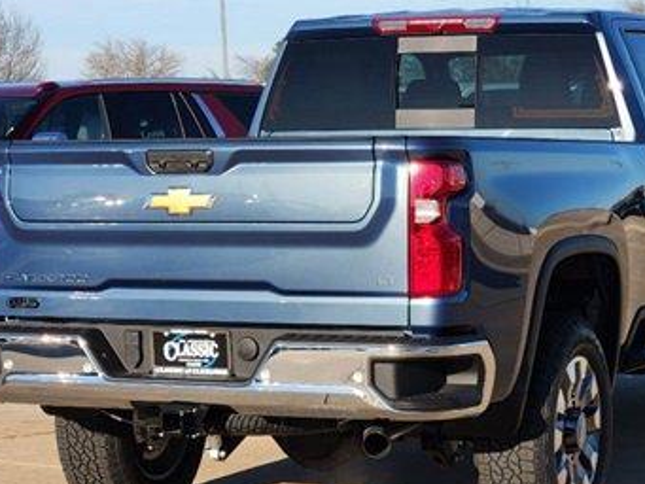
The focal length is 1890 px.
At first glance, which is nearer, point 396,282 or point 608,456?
point 396,282

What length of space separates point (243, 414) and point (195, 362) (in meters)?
0.30

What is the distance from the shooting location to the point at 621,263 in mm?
7235

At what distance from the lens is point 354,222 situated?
6070mm

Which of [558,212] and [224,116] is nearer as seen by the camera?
[558,212]

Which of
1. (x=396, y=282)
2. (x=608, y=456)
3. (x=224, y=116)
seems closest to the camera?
(x=396, y=282)

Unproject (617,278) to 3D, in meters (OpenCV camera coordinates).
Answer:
(1.15, 0.14, 7.31)

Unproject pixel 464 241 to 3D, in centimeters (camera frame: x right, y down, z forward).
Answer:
(46, 0, 606)

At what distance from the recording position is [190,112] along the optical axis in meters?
14.7

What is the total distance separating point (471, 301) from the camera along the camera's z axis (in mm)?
6108

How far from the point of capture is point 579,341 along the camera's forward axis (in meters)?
6.84

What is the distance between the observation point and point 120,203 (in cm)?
650

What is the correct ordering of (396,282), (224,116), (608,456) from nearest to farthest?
1. (396,282)
2. (608,456)
3. (224,116)

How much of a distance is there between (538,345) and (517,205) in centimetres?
60

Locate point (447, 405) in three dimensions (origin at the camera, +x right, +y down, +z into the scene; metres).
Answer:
(0.40, 0.52, 6.04)

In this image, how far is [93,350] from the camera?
21.4 feet

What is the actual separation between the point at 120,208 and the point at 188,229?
28cm

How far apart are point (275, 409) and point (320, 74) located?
2563 mm

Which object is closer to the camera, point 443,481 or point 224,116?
point 443,481

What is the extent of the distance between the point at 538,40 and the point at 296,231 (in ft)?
7.11

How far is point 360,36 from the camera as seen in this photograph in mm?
8296

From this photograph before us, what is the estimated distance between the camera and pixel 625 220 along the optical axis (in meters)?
7.28

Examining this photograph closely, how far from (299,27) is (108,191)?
2242 mm
